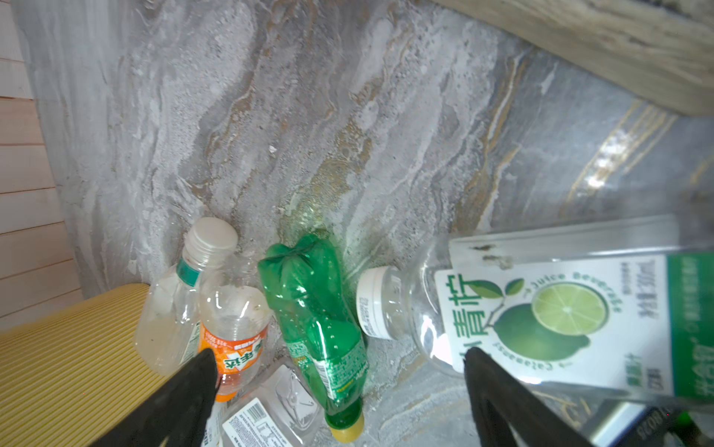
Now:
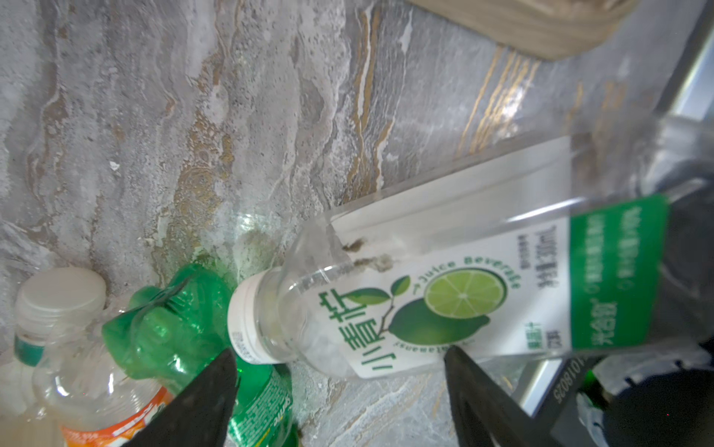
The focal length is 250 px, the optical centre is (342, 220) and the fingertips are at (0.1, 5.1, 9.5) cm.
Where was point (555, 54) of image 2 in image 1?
[695, 112]
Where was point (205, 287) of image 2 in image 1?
[325, 253]
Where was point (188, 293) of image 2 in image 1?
[316, 254]
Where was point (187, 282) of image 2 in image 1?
[314, 245]
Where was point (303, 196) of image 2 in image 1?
[420, 196]
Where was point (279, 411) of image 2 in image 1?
[361, 369]
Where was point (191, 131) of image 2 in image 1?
[340, 132]
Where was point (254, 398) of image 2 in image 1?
[348, 349]
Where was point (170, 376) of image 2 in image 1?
[296, 310]
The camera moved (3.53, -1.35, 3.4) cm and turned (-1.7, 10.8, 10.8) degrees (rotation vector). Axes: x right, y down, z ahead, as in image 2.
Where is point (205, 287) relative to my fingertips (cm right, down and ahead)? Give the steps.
In image 1: (325, 253)
Lens distortion: small
Without the rotation = (325, 253) rotated by (1.7, -10.8, -10.8) degrees = (283, 254)
Disparity in x = 283 − 205 = 78 px
Pixels from centre = 283 − 342 = -59 px
Depth = (focal length × move right − pixels from centre × move ahead) / disparity = (250 × 3.53 − (-59) × 3.4) / 78 = (882.5 − (-200.6)) / 78 = 1083.1 / 78 = 13.9 cm
Right of the camera ≈ -7.7 cm
Down from the camera ≈ 3.5 cm
From the fingertips = (right, down, depth) − fingertips = (-7.7, 3.5, 13.9) − (0.1, 5.1, 9.5) = (-7.8, -1.6, 4.4) cm
Between the fingers? no
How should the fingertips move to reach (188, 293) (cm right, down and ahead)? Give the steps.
In image 1: (316, 254)
Lens distortion: small
Without the rotation = (316, 254) rotated by (1.7, -10.8, -10.8) degrees = (274, 257)
Disparity in x = 274 − 188 = 86 px
Pixels from centre = 274 − 342 = -68 px
Depth = (focal length × move right − pixels from centre × move ahead) / disparity = (250 × 3.53 − (-68) × 3.4) / 86 = (882.5 − (-231.2)) / 86 = 1113.7 / 86 = 13.0 cm
Right of the camera ≈ -8.1 cm
Down from the camera ≈ 3.5 cm
From the fingertips = (right, down, depth) − fingertips = (-8.1, 3.5, 13.0) − (0.1, 5.1, 9.5) = (-8.2, -1.6, 3.5) cm
Between the fingers? no
